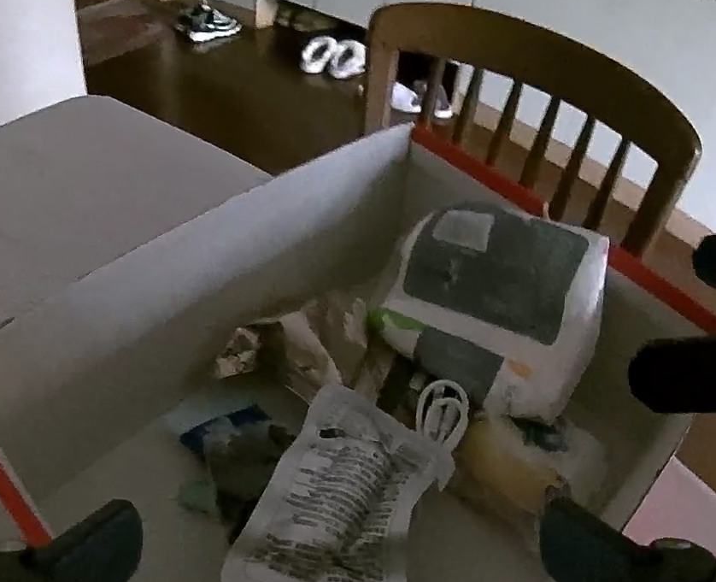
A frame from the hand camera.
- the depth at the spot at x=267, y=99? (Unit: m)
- Around 2.095 m.
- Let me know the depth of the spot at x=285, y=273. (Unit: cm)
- Close to 34.4 cm.
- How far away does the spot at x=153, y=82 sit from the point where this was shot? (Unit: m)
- 2.145 m or so.
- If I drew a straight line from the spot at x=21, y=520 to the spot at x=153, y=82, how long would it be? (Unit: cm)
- 223.2 cm
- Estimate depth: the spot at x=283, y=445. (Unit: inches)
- I'd estimate 10.2 in.
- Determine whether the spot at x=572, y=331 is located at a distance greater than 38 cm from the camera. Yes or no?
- no
